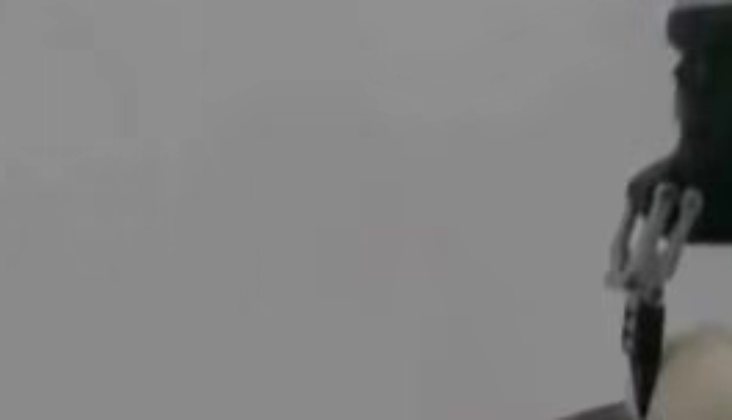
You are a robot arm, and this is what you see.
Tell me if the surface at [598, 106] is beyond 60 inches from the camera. No
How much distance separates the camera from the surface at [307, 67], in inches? It's 27.5 inches away.
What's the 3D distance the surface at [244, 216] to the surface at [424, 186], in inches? Looks like 5.5 inches.
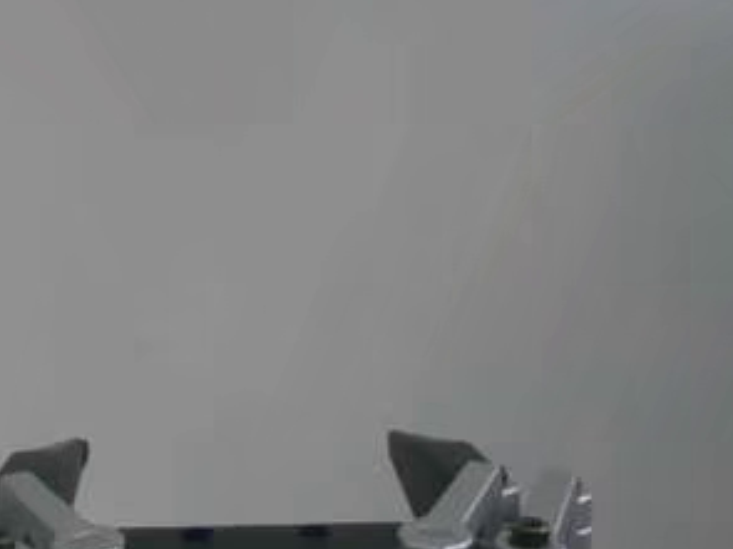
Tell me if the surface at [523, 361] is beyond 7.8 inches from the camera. Yes
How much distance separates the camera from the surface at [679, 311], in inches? It's 19.5 inches away.
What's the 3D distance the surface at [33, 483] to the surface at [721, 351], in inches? Looks like 16.9 inches.
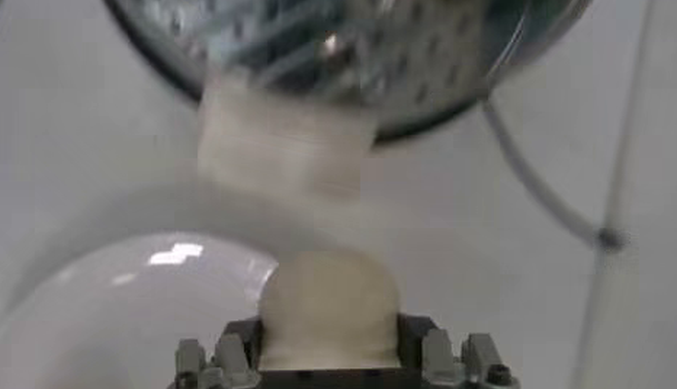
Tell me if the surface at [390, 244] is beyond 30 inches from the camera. No
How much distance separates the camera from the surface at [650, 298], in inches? It's 16.3 inches away.
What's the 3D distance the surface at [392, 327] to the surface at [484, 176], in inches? Looks like 11.1 inches.
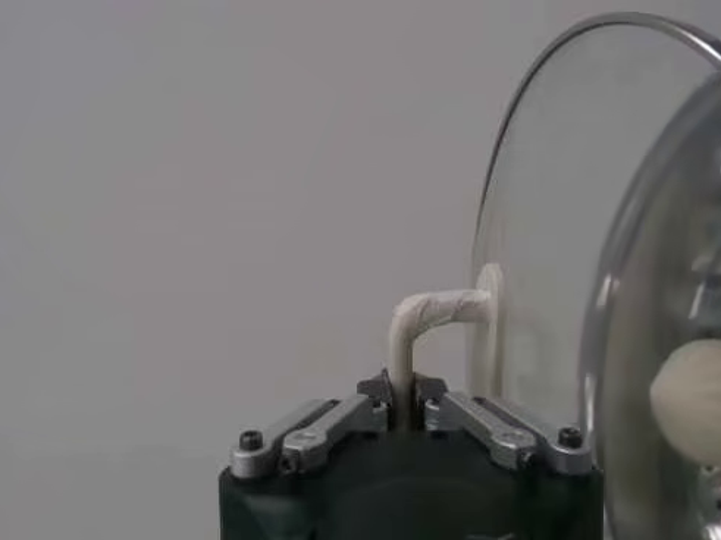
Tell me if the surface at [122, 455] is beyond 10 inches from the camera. Yes
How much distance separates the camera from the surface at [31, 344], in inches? It's 21.7 inches away.
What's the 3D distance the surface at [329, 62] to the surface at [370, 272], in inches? Looks like 9.5 inches.
